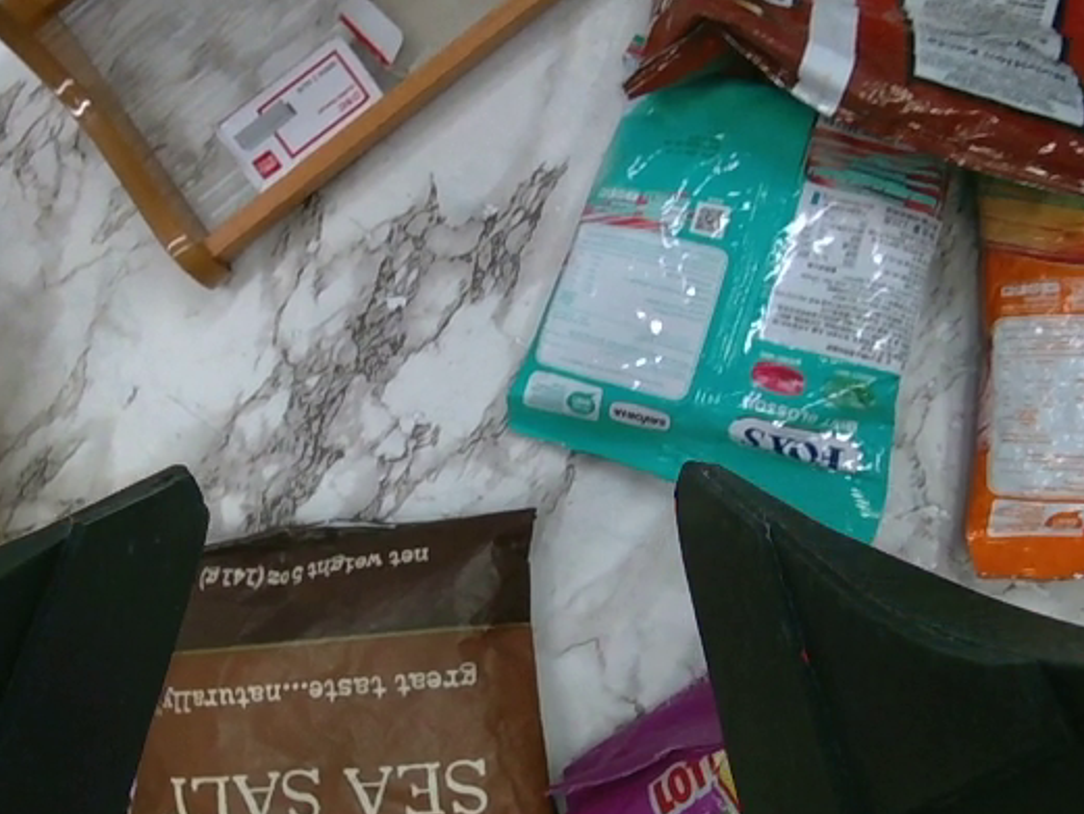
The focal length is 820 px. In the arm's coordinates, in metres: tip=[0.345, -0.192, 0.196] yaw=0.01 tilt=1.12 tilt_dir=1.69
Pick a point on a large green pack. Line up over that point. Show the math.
Large green pack: pixel (731, 317)
Going straight down, the gripper lands at: (548, 530)
Gap right in the image ≈ 0.071 m
Gap up in the image ≈ 0.072 m
Image right, in the arm's axes = (cos(yaw), sin(yaw)) = (cos(0.01), sin(0.01)) = (1.000, 0.010)
Image up, in the arm's axes = (-sin(yaw), cos(yaw)) = (-0.010, 1.000)
Move = gap right × image right + gap up × image up = 0.071 × (1.000, 0.010) + 0.072 × (-0.010, 1.000) = (0.070, 0.073) m
Target = tip + move = (0.345, -0.192) + (0.070, 0.073) = (0.415, -0.119) m
Distance to move = √(0.070² + 0.073²) = 0.101 m
Lined up to begin with (within 0.02 m)? 0.101 ≥ 0.02, so no
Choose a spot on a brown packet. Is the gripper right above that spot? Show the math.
Brown packet: pixel (348, 723)
Going straight down, the gripper lands at: (548, 530)
Gap right in the image ≈ -0.066 m
Gap up in the image ≈ -0.066 m
Image right, in the arm's axes = (cos(yaw), sin(yaw)) = (cos(0.01), sin(0.01)) = (1.000, 0.010)
Image up, in the arm's axes = (-sin(yaw), cos(yaw)) = (-0.010, 1.000)
Move = gap right × image right + gap up × image up = -0.066 × (1.000, 0.010) + (-0.066) × (-0.010, 1.000) = (-0.065, -0.067) m
Target = tip + move = (0.345, -0.192) + (-0.065, -0.067) = (0.280, -0.259) m
Distance to move = √((-0.065)² + (-0.067)²) = 0.093 m
Lined up (within 0.02 m)? 0.093 ≥ 0.02, so no
